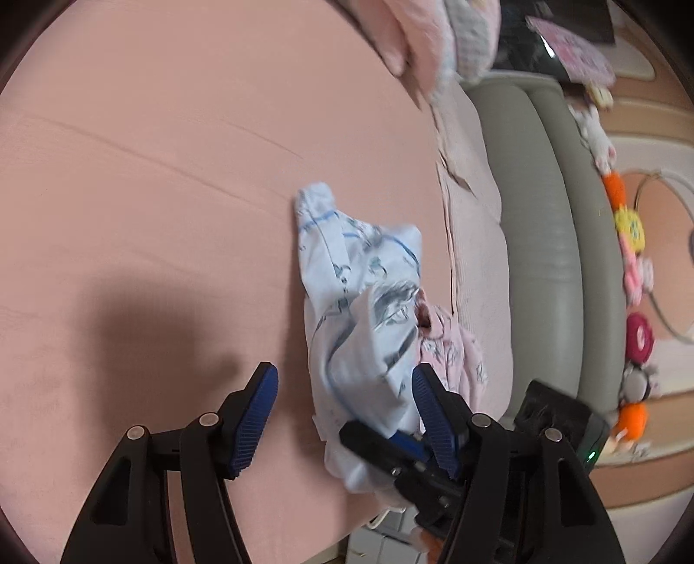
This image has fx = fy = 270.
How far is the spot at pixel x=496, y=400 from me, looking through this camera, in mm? The distance between the lens and the spot at pixel x=496, y=400 is 569mm.
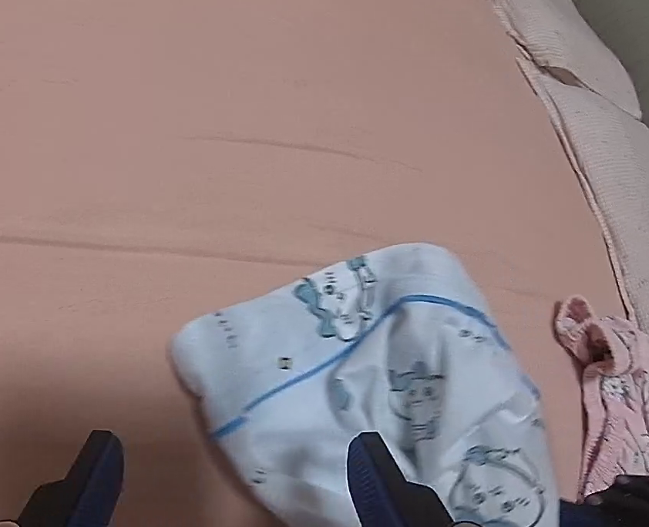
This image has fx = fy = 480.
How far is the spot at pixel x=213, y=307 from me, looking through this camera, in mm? The distance between the lens and the spot at pixel x=213, y=307 is 160mm.
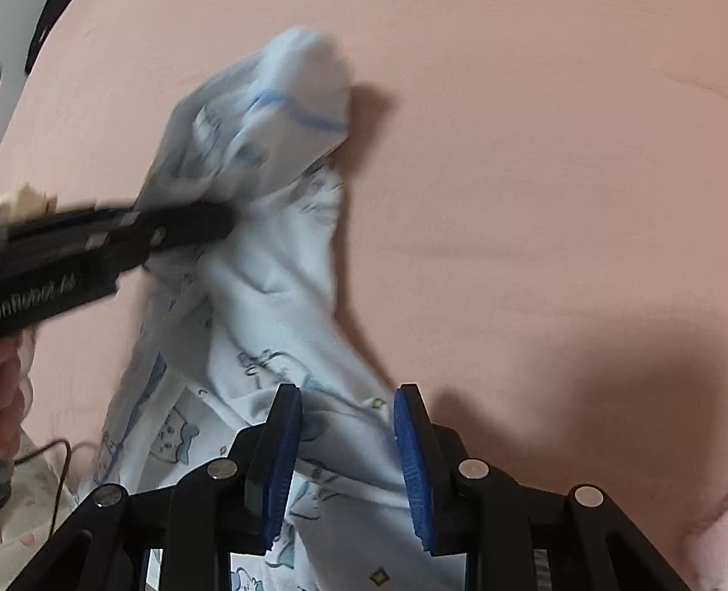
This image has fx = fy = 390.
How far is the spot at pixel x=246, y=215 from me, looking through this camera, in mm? The distance between the lens and the spot at pixel x=246, y=215 is 159mm.
